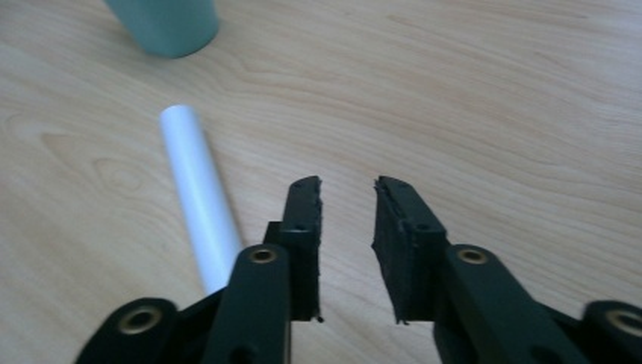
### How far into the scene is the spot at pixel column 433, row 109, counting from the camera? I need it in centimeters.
About 22.4 centimeters.

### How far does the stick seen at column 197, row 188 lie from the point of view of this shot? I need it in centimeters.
I'd estimate 18.4 centimeters.

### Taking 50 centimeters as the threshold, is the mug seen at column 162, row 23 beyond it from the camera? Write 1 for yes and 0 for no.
0

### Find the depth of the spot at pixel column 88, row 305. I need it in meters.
I'd estimate 0.173 meters.

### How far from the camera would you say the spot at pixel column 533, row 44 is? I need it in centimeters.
About 25.0 centimeters from the camera.

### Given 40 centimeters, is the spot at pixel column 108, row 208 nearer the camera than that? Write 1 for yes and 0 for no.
1

